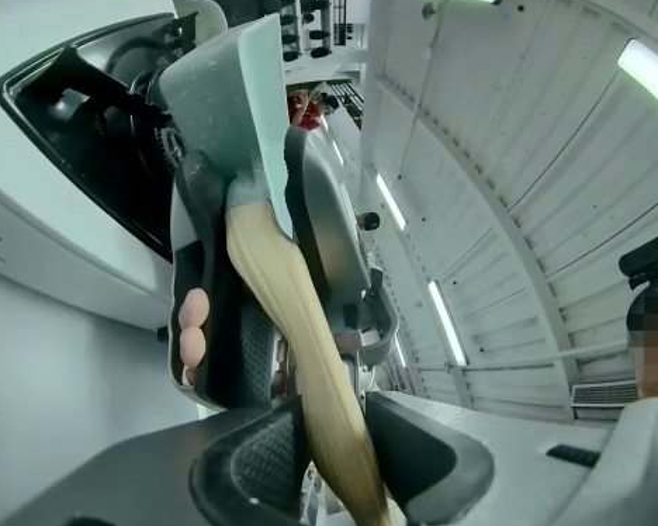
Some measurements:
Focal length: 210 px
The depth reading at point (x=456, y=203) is 2.44 m.
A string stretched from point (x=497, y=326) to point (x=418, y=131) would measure 2.84 m.
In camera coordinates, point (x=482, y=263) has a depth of 2.17 m.
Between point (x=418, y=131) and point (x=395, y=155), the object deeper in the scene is point (x=395, y=155).
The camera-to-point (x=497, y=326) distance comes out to 2.02 m.
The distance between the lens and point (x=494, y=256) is 1.97 m.
